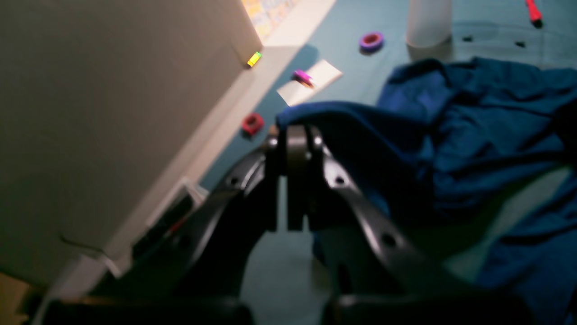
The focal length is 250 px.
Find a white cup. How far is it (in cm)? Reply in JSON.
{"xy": [429, 24], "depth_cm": 45.7}
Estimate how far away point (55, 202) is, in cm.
43.9
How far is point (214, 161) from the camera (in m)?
0.544
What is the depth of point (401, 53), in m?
0.507
